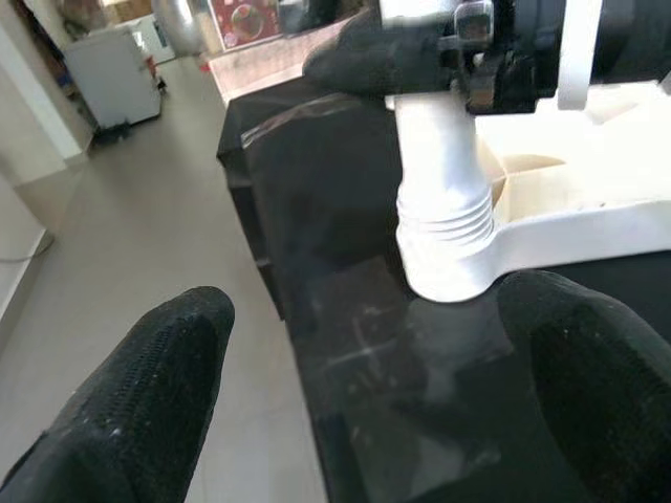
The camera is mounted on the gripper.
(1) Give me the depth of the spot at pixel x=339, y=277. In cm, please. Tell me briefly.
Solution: It's 28.5 centimeters away.
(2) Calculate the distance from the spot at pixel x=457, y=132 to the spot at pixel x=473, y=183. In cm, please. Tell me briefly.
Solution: Roughly 3.2 centimeters.
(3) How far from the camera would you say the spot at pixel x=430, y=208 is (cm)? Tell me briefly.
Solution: The depth is 22.1 centimeters.
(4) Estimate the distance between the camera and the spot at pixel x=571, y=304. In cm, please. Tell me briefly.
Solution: Around 7.7 centimeters.
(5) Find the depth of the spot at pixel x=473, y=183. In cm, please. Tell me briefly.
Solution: Maybe 21.6 centimeters.
